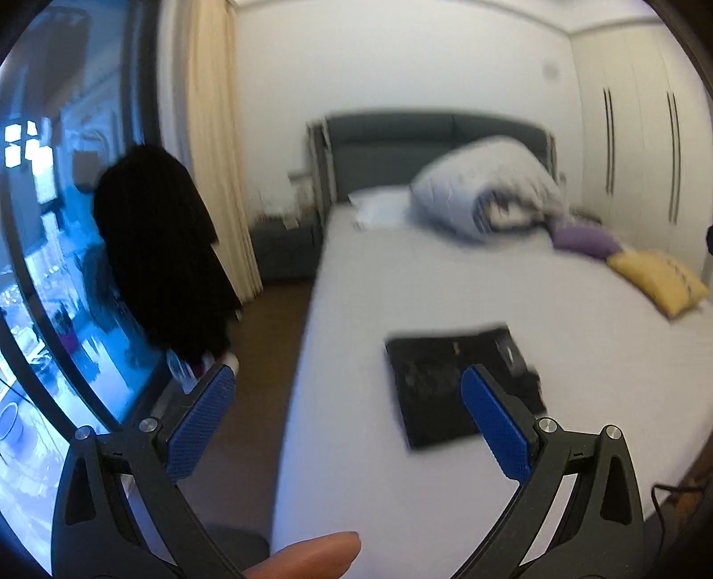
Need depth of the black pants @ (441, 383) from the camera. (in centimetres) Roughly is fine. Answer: 42
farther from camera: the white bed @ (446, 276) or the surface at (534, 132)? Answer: surface at (534, 132)
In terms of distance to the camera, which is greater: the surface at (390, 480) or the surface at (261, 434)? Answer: surface at (261, 434)
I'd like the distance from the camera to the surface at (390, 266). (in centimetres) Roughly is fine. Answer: 90
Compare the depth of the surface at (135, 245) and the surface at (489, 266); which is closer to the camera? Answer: surface at (135, 245)
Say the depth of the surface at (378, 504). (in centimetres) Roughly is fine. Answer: 27
